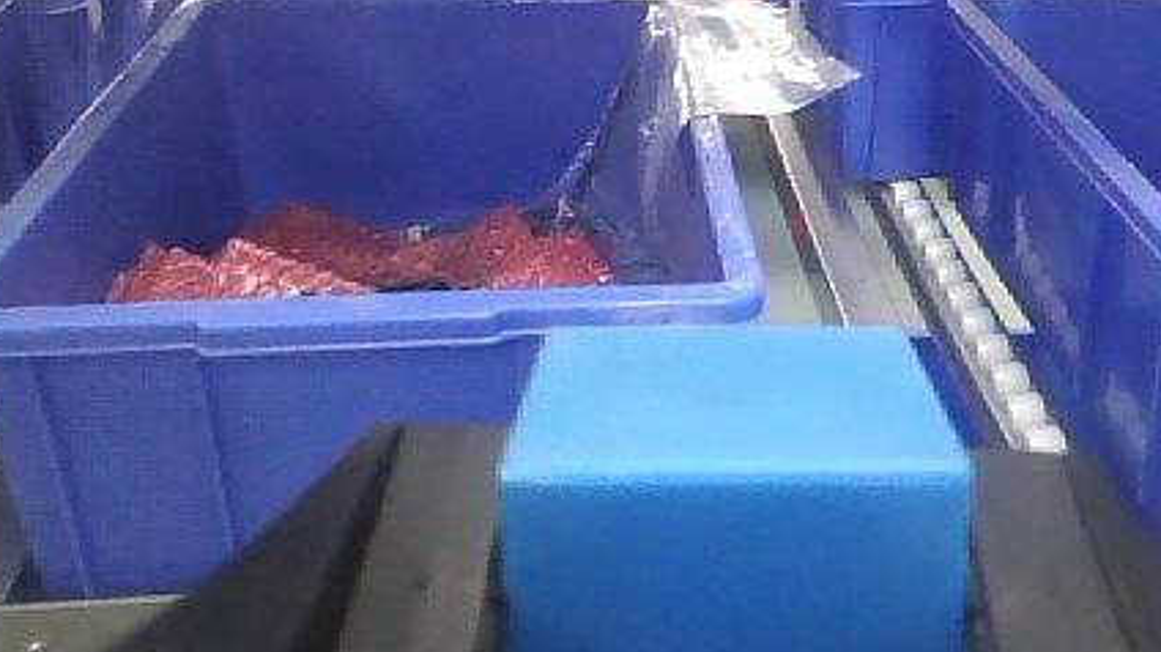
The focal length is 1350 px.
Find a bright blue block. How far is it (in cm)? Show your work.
Position in the image: (735, 647)
Opposite edges: (511, 606), (966, 597)
Span in the image = sqrt((966 - 511)**2 + (606 - 597)**2) = 455 px
True span ~ 3.2 cm
Distance = focal length * true span / span in the image = 1350 * 3.2 / 455 = 9.5 cm
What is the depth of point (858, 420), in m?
0.096
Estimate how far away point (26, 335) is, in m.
0.552
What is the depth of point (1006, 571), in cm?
9.4
